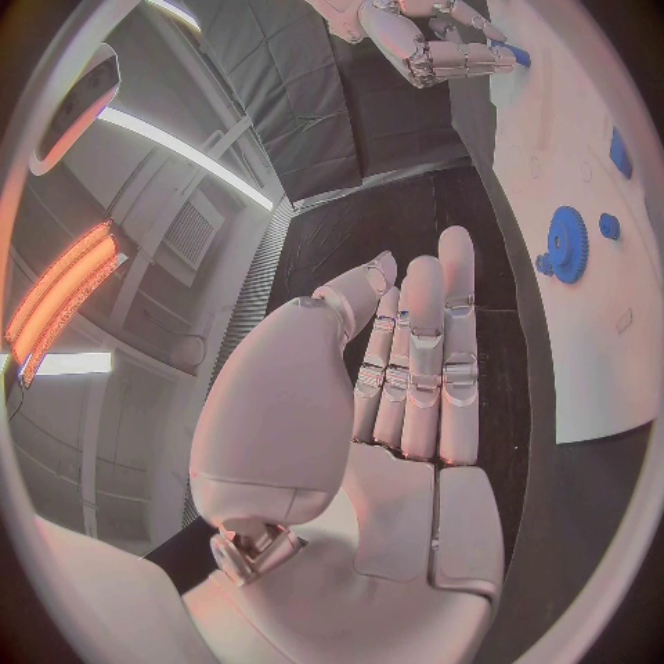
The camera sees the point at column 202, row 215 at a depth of 152.3cm.
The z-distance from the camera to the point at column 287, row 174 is 106.2cm.
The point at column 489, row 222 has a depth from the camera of 71.1cm.
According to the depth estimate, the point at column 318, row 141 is 86.8cm from the camera.
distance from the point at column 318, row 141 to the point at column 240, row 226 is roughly 140.2cm
